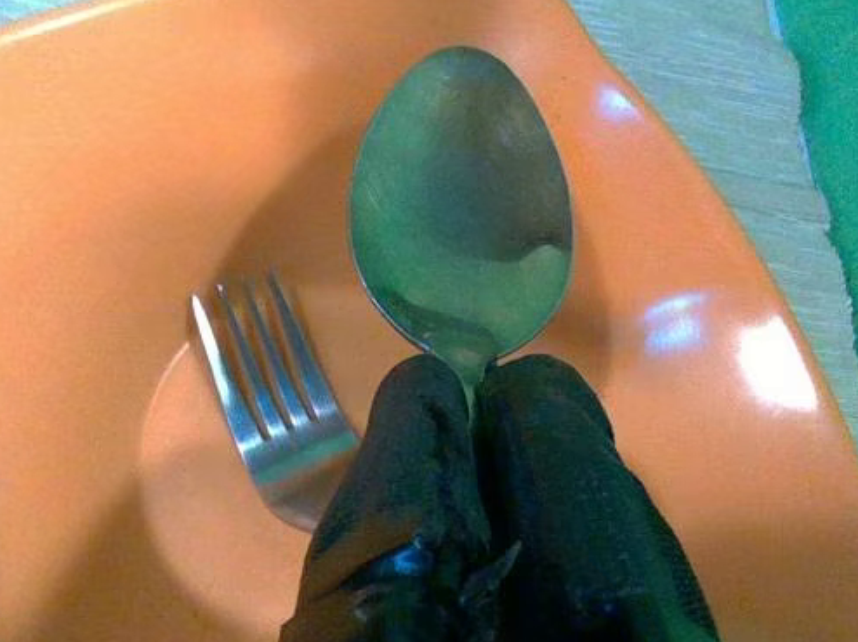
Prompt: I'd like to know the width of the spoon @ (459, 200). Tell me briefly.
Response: Approximately 0.047 meters.

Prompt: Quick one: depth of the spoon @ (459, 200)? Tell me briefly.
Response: Looks like 0.125 meters.

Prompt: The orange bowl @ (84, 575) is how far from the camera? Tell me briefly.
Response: Depth: 0.136 meters.

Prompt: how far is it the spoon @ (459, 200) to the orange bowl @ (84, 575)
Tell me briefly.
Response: About 0.101 meters apart.

